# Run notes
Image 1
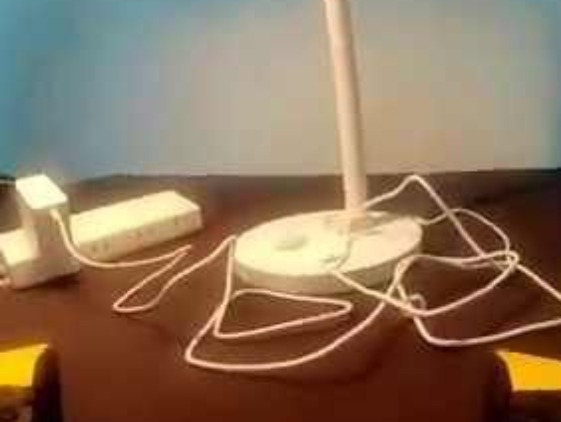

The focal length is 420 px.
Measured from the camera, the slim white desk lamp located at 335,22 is 286 millimetres away.
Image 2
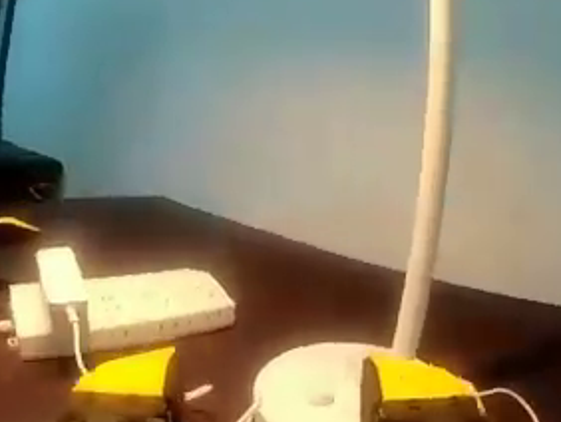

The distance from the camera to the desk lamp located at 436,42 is 233 millimetres.
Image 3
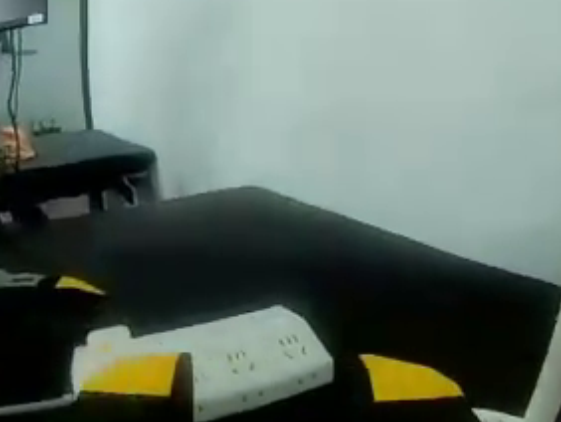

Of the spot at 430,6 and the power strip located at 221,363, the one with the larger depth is the spot at 430,6.
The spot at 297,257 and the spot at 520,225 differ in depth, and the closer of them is the spot at 520,225.
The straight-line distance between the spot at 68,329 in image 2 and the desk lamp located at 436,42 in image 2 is 317 millimetres.
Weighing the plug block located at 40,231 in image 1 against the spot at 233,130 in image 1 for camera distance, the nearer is the plug block located at 40,231 in image 1.
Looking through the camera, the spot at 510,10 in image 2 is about 443 millimetres away.
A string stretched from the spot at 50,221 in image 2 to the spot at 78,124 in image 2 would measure 764 millimetres.
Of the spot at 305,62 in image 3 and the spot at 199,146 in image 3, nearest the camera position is the spot at 305,62 in image 3.
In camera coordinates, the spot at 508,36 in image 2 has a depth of 453 millimetres.
